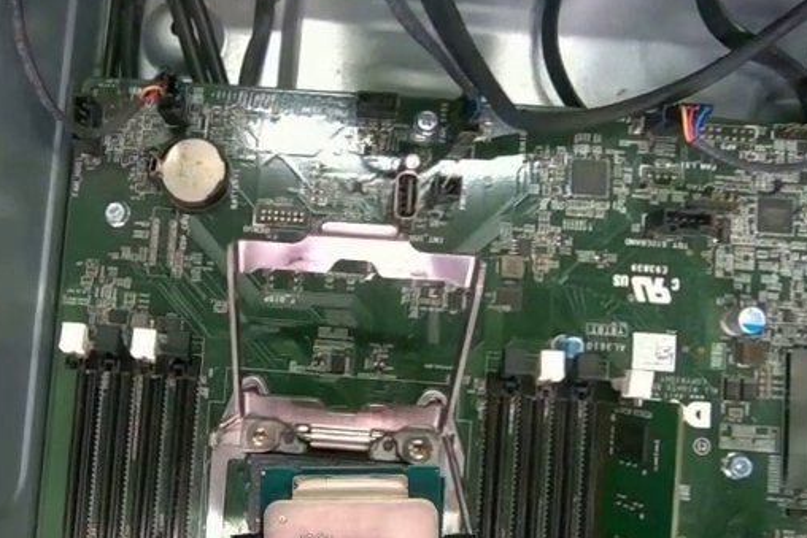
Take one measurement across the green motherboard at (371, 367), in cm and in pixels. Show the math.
Physical span ≈ 21.8 cm
Endpoints: (61, 353), (790, 388)
Span in pixels = √((790 − 61)² + (388 − 353)²) = 730 px
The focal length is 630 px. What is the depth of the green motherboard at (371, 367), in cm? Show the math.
Depth = focal length × physical span ÷ span in pixels = 630 × 21.8 ÷ 730 = 18.8 cm
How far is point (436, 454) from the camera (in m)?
0.19
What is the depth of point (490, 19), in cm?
21.3
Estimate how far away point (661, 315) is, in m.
0.19
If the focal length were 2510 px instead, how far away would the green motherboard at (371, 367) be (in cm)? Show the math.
Depth = focal length × physical span ÷ span in pixels = 2510 × 21.8 ÷ 730 = 75.0 cm
